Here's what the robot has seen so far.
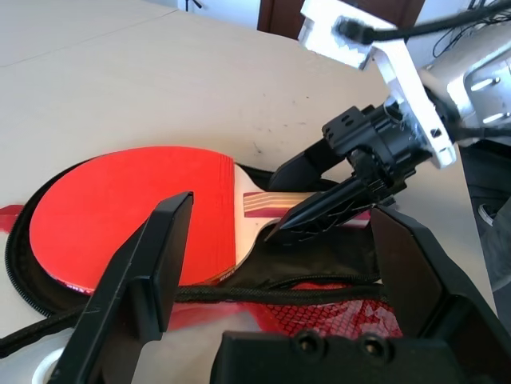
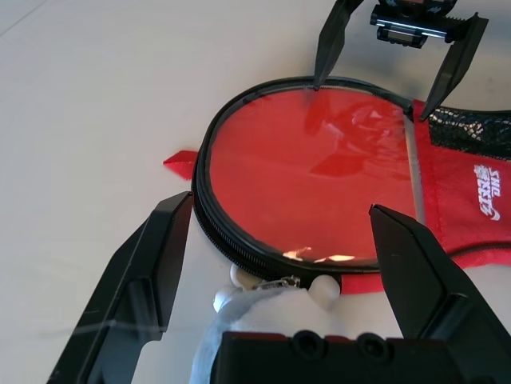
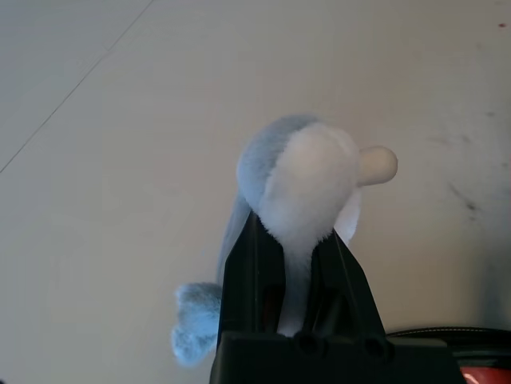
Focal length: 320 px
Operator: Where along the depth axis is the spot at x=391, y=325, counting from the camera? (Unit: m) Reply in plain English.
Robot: Along the camera's viewing axis, the spot at x=391, y=325 is 0.151m out.
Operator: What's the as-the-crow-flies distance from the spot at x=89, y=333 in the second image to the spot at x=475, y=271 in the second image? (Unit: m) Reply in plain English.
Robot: distance from the spot at x=89, y=333 in the second image to the spot at x=475, y=271 in the second image is roughly 0.226m
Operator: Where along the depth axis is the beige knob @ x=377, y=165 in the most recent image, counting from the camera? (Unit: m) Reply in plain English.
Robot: The beige knob @ x=377, y=165 in the most recent image has a depth from the camera of 0.192m.
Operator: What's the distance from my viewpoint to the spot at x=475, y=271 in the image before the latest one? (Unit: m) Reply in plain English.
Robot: The z-distance from the camera to the spot at x=475, y=271 in the image before the latest one is 0.203m.
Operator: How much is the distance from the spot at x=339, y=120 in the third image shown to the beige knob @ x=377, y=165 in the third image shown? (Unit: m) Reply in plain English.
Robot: The straight-line distance between the spot at x=339, y=120 in the third image shown and the beige knob @ x=377, y=165 in the third image shown is 0.048m.
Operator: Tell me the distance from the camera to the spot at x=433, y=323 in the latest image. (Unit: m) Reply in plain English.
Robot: The camera is separated from the spot at x=433, y=323 in the latest image by 0.147m.
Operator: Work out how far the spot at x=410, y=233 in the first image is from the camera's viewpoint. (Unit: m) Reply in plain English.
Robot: As far as I can tell, the spot at x=410, y=233 in the first image is 0.097m from the camera.
